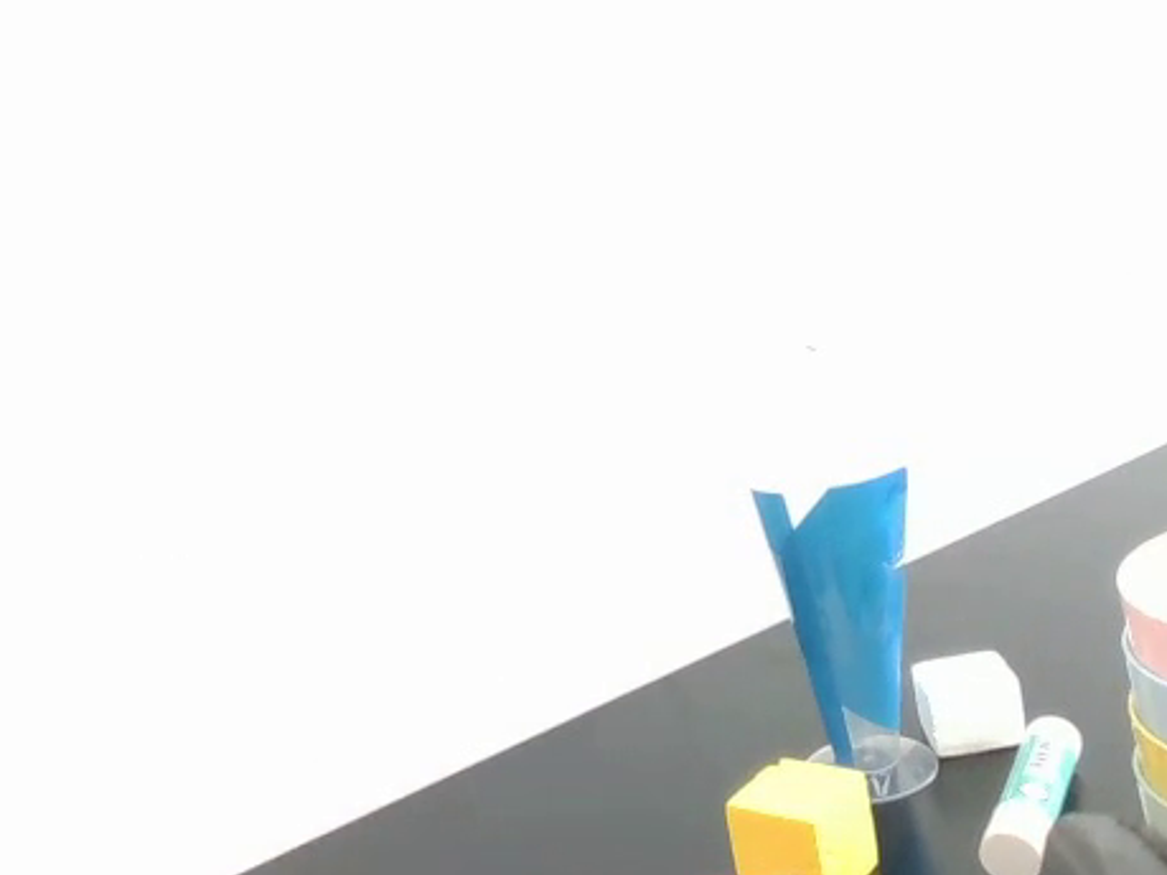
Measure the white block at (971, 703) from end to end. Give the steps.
Real span ≈ 4.1 cm
Endpoints: (918, 712), (1020, 695)
Apparent span = sqrt((1020 - 918)^2 + (712 - 695)^2) = 103 px
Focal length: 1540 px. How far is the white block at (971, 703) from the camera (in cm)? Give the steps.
Depth = focal length * real span / apparent span = 1540 * 4.1 / 103 = 61.3 cm
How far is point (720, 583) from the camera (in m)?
0.78
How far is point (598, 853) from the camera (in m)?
0.60
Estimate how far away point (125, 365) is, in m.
0.59
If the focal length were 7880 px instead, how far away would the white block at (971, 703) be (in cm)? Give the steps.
Depth = focal length * real span / apparent span = 7880 * 4.1 / 103 = 313.7 cm
